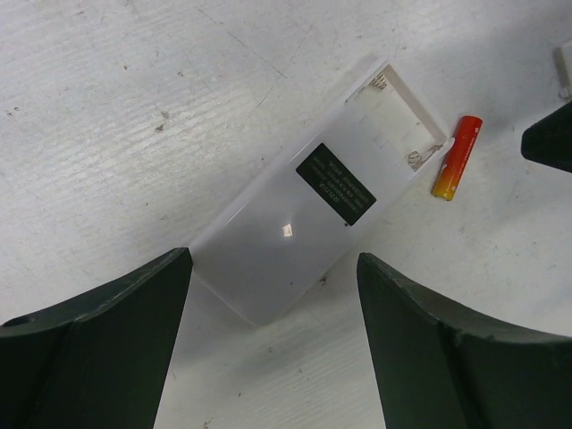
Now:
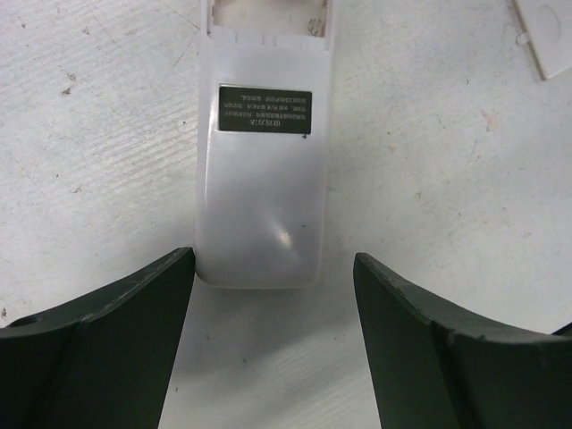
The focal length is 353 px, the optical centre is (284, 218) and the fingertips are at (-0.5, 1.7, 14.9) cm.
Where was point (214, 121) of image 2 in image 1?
[297, 161]
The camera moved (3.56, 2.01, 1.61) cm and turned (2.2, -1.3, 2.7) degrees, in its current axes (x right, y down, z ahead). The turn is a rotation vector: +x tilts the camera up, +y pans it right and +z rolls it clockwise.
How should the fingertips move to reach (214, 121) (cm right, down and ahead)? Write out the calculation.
Match in image 1: (297, 161)
Lens distortion: small
Without the rotation = (297, 161) rotated by (-2.2, 1.3, -2.7) degrees = (303, 174)
Parallax in x = 303 - 214 = 89 px
Pixels from centre = 303 - 284 = 19 px
Depth = (focal length × move right - pixels from centre × move ahead) / parallax = (353 × 3.56 - 19 × 1.61) / 89 = (1256.68 - 30.59) / 89 = 1226.09 / 89 = 13.8 cm
Right of the camera = (x - centre x) × depth / focal length = (214 - 284) × 13.8 / 353 = -2.7 cm
Down from the camera = (y - centre y) × depth / focal length = (121 - 218) × 13.8 / 353 = -3.8 cm
From the fingertips = (right, down, depth) - fingertips = (-2.7, -3.8, 13.8) - (-0.5, 1.7, 14.9) = (-2.2, -5.5, -1.1) cm
Between the fingers? no
